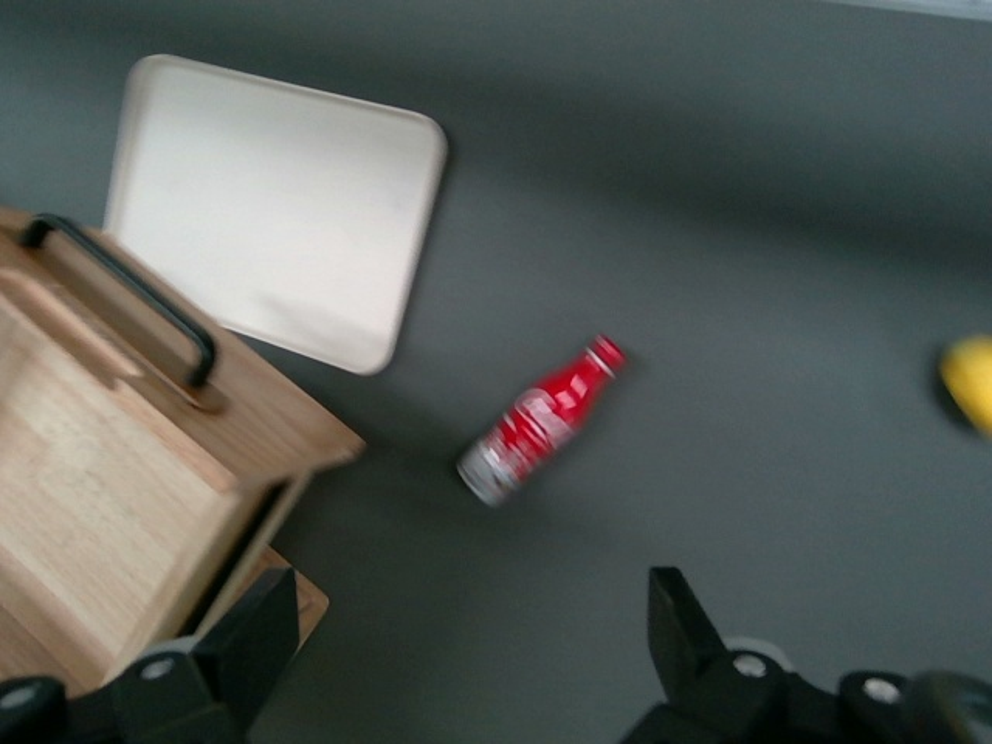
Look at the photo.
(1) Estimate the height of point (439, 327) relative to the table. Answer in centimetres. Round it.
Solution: 0 centimetres.
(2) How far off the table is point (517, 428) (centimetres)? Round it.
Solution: 5 centimetres.
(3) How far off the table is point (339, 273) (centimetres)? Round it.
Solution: 0 centimetres.
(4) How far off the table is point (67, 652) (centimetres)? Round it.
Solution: 24 centimetres.
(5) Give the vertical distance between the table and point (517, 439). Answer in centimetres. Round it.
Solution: 5 centimetres.
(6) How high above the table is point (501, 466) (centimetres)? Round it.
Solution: 5 centimetres.
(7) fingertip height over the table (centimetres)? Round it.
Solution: 43 centimetres.
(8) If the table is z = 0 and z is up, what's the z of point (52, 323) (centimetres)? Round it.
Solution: 30 centimetres.
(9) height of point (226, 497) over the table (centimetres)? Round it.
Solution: 30 centimetres.
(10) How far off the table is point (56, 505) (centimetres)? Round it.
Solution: 24 centimetres.
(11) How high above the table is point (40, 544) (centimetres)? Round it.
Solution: 23 centimetres.
